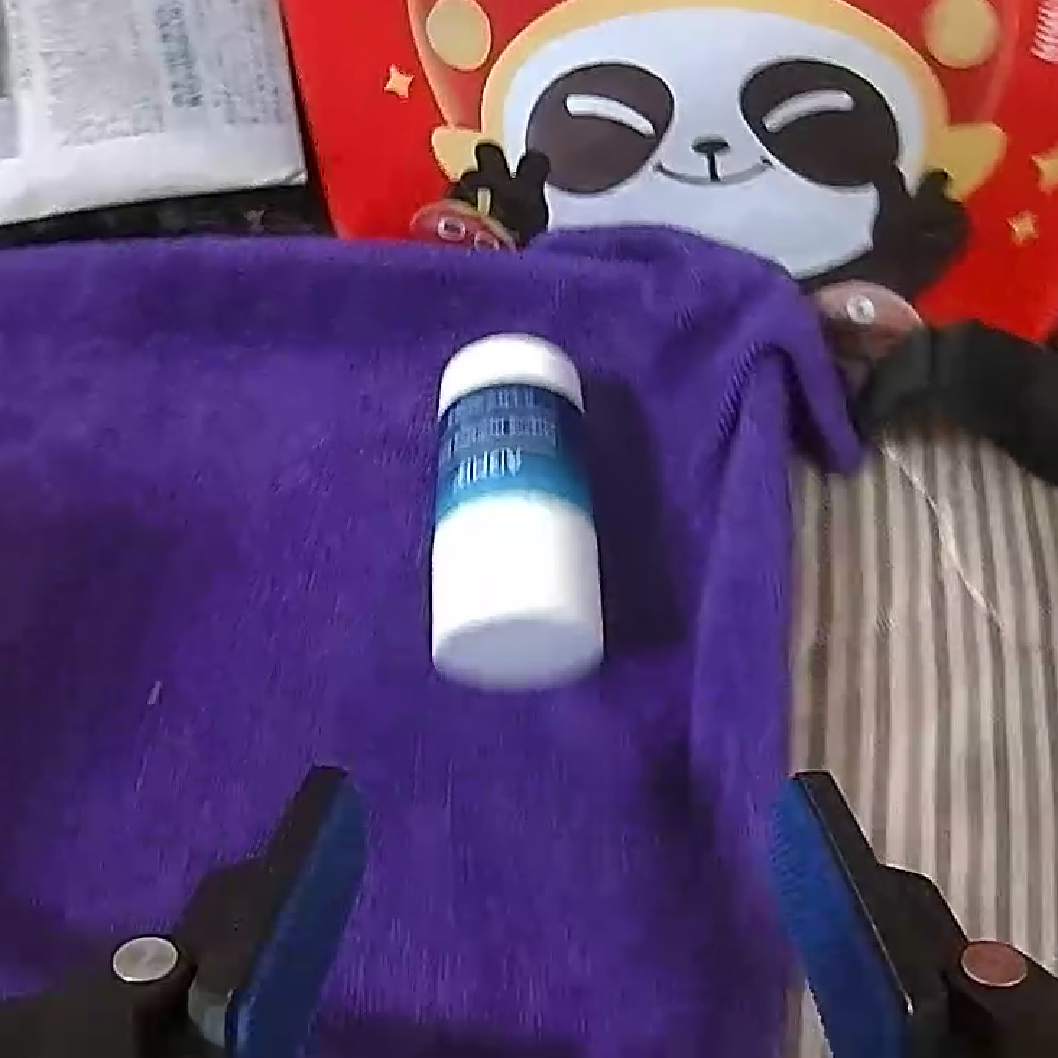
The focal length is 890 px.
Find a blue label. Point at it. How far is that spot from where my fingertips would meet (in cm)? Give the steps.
Where the fingertips would meet: at (577, 804), depth ≈ 12.9 cm
Blue label: at (497, 443), depth ≈ 19.3 cm
Ahead = object depth − fingertip depth = 19.3 − 12.9 = 6.4 cm
Right of the fingertips ≈ -1.7 cm
Down from the fingertips ≈ -6.2 cm
Straight-line distance = √(ahead² + right² + down²) = √(6.4² + (-1.7)² + (-6.2)²) = 9.1 cm
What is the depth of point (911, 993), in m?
0.071
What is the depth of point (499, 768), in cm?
18.9
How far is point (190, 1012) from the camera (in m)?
0.069
